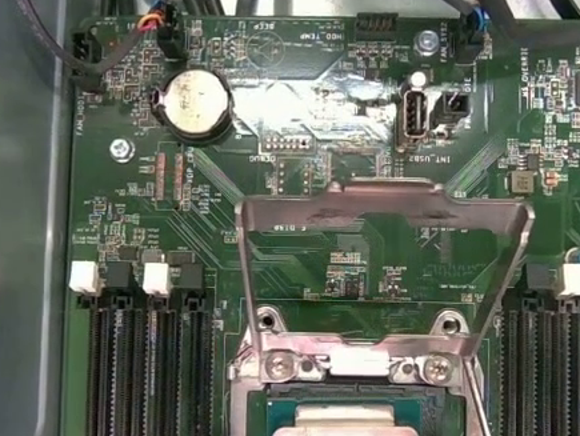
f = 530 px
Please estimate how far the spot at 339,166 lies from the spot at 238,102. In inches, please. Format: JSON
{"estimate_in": 1.5}
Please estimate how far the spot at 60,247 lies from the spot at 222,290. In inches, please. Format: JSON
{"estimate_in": 2.0}
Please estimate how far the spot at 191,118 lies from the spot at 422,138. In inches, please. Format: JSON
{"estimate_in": 2.8}
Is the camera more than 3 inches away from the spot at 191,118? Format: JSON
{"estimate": true}
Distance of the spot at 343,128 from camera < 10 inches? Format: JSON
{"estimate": true}
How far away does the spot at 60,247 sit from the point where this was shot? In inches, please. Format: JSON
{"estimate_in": 6.5}
